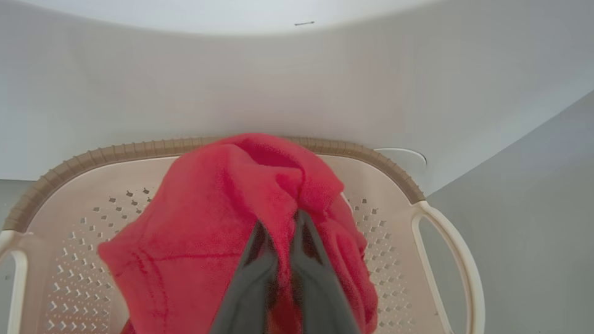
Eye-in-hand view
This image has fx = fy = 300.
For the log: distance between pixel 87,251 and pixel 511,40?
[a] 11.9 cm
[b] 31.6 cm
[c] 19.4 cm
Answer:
b
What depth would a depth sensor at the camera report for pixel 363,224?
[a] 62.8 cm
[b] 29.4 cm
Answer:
b
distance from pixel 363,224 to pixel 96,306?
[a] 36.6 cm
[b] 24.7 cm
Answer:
b
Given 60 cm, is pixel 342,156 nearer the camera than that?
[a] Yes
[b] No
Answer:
a
